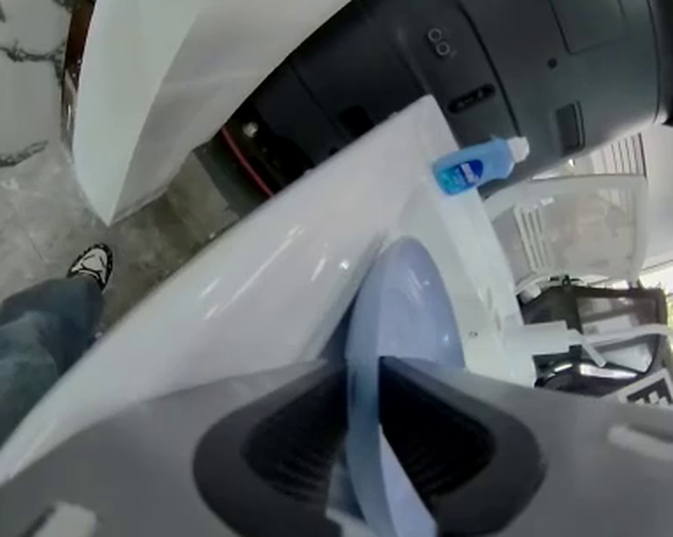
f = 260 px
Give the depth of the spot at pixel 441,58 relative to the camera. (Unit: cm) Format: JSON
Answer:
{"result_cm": 32.9}
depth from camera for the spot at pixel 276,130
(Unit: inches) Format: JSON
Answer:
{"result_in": 20.5}
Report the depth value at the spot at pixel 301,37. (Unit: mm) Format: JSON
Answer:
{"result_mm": 325}
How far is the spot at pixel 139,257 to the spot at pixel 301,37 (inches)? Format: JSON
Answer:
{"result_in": 28.7}
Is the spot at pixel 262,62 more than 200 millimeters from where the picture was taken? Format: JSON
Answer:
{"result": true}
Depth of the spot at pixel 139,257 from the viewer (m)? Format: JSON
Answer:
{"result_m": 0.699}
